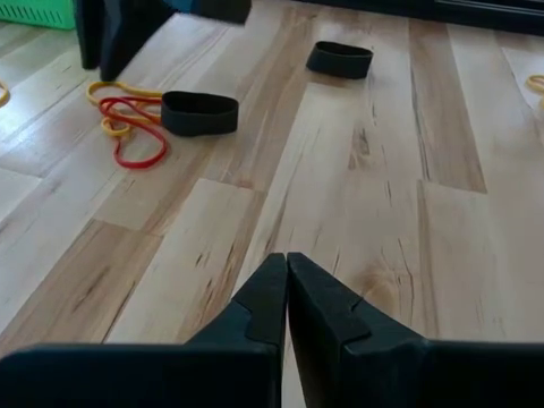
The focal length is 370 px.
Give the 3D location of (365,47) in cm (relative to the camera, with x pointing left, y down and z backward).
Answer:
(-9.6, -16.1, -38.1)

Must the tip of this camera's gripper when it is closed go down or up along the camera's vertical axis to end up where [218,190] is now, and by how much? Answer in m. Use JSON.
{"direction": "up", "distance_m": 0.028}

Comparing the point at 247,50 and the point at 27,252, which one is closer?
the point at 27,252

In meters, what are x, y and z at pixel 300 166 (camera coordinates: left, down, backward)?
(-0.019, -0.025, -0.241)

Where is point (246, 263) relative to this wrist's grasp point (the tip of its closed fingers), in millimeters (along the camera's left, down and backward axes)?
(18, 10, -75)

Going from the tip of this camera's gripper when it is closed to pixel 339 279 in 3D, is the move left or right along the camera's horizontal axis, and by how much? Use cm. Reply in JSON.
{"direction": "right", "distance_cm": 2.8}

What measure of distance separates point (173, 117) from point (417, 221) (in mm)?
166

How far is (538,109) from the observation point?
1.036ft

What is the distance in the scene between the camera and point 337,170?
241mm

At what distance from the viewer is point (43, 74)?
297mm

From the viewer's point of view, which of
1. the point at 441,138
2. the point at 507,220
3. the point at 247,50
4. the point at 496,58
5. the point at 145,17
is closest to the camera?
the point at 507,220

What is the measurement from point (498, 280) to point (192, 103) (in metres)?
0.212

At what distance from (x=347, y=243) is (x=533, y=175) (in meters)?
0.152

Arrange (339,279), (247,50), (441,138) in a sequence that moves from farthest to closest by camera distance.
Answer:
(247,50)
(441,138)
(339,279)

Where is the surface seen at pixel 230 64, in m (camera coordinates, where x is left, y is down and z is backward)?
(0.038, -0.127, -0.333)

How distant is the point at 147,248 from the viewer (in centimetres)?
18.6

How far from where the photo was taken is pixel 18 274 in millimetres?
168

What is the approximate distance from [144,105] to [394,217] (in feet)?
0.639

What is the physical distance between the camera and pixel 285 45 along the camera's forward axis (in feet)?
1.206

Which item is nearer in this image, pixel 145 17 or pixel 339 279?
pixel 339 279

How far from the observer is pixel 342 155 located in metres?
0.252

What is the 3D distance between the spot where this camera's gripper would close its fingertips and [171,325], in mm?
77

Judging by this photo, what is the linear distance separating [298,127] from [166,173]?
104mm

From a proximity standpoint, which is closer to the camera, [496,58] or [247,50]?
[247,50]

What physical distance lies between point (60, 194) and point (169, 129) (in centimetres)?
8.2

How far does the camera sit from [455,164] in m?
0.255

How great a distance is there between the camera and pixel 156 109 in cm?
27.2
